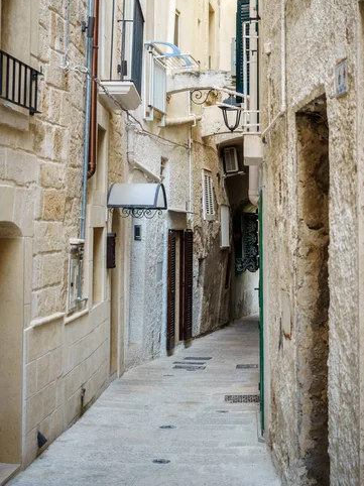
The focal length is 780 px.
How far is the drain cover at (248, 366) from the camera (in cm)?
1157.8
